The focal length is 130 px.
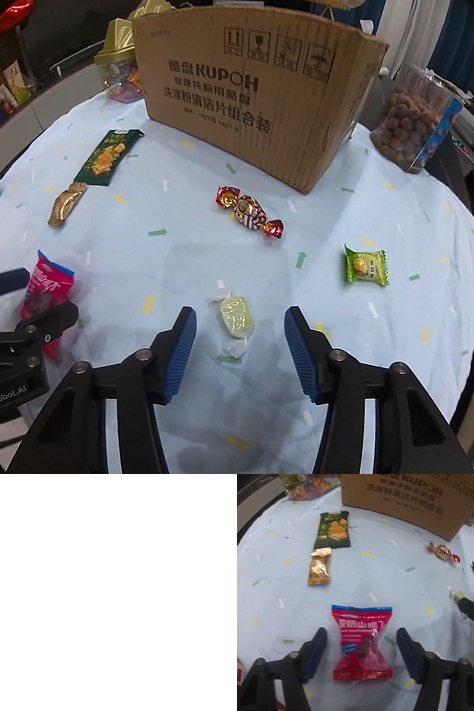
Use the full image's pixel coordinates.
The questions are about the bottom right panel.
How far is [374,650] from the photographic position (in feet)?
0.344

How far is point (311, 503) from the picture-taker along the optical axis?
0.758 feet

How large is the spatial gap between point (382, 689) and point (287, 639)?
0.390 ft

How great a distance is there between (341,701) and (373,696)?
0.034 meters

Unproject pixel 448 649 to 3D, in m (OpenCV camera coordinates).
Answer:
(0.116, 0.071, 0.116)

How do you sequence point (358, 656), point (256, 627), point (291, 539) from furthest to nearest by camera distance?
point (291, 539) → point (256, 627) → point (358, 656)

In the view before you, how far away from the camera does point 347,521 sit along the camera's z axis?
0.604 feet

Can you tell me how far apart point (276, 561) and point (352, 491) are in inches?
7.00

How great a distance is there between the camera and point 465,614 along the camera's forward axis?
10.8 centimetres

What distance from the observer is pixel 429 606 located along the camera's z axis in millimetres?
140

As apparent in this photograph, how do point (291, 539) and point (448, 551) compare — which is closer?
point (448, 551)

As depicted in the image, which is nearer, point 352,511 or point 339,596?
point 339,596

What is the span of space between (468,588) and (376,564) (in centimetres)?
16.0

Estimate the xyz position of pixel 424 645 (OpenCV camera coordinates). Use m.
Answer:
(0.078, 0.060, 0.122)

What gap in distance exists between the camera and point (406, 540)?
0.182 m

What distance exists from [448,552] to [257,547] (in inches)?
13.24

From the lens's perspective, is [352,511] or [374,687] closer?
[374,687]

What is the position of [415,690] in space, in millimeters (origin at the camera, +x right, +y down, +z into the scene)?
(66, 111, 100)

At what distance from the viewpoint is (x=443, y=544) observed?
18.4 cm

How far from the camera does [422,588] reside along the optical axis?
14.9cm

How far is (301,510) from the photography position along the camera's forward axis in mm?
221

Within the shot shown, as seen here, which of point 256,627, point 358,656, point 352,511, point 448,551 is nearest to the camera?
point 358,656

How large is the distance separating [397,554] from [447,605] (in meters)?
0.099
